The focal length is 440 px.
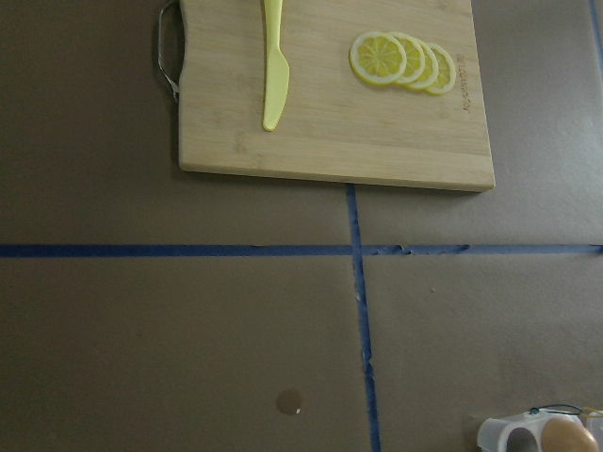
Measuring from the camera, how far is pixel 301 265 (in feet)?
1.33

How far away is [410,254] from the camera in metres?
0.45

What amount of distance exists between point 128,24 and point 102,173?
0.14 m

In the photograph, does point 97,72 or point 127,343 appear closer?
point 127,343

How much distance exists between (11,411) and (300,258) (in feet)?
0.82

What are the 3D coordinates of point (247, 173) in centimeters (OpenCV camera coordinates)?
(-4.9, -5.0, 39.7)

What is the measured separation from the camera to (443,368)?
432 millimetres

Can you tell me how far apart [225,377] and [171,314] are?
6.9cm

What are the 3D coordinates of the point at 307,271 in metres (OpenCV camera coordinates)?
(0.005, 0.040, 0.407)

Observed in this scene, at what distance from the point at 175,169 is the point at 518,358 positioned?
39.6 centimetres

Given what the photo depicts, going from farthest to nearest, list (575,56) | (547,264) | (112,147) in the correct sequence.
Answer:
(575,56)
(547,264)
(112,147)

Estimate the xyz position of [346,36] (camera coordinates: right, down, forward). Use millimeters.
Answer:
(45, -197, 449)

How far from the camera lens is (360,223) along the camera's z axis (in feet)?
1.42

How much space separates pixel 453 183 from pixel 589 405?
29.0 centimetres

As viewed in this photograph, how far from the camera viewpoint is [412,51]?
1.526 ft

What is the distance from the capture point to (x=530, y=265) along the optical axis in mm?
491

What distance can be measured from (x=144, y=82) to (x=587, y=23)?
0.60 m

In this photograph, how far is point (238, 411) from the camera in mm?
364

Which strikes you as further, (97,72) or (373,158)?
(373,158)

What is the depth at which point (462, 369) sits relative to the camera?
438 millimetres

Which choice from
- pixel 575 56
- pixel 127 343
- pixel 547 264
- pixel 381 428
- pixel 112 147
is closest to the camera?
pixel 127 343

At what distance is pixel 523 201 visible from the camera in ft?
1.66

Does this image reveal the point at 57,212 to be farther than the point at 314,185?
No
